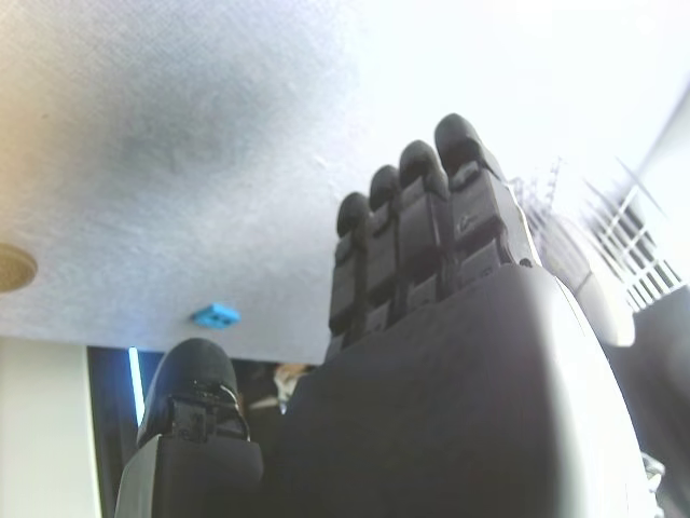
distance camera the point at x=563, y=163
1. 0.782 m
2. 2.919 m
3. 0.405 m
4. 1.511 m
3.
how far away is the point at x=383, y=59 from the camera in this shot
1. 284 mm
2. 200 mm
2.
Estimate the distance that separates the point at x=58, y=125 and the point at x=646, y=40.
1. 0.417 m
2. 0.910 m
1.
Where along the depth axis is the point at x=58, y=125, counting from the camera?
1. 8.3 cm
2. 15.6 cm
2.
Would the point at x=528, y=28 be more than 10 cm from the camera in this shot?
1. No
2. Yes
2.
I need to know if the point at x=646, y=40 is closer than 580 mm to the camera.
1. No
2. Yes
2.
